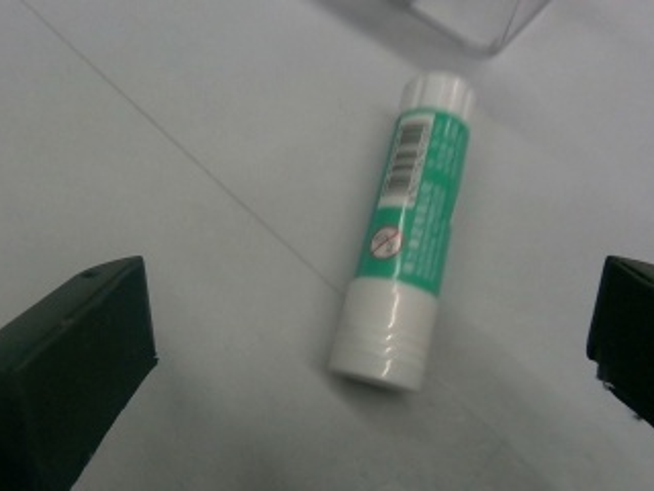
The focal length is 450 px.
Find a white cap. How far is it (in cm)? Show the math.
Pixel: (438, 88)
Opposite edges: (406, 87), (472, 101)
Apparent span = sqrt((472 - 406)^2 + (101 - 87)^2) = 67 px
Real span ≈ 2.2 cm
Distance from the camera = focal length * real span / apparent span = 450 * 2.2 / 67 = 14.8 cm
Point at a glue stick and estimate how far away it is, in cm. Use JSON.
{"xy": [379, 356], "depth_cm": 11.9}
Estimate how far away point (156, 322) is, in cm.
14.3
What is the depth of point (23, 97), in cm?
17.8
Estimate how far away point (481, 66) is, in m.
0.170
